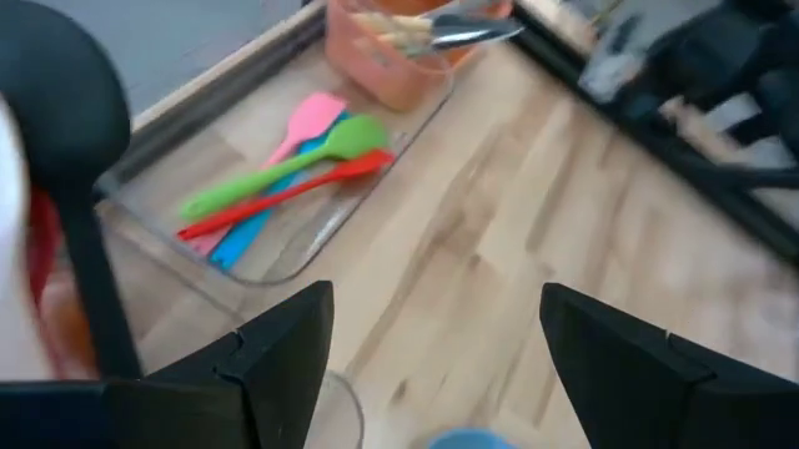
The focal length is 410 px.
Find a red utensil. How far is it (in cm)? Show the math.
Location: (370, 162)
Edges: (180, 238), (389, 154)
Apparent size = sqrt((389 - 180)^2 + (238 - 154)^2) = 225 px
True size: about 20.2 cm
Distance = focal length * true size / apparent size = 410 * 20.2 / 225 = 36.8 cm
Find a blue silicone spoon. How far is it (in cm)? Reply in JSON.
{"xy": [229, 251], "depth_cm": 31.5}
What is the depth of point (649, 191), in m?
0.555
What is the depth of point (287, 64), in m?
0.418
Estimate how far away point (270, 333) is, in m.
0.074
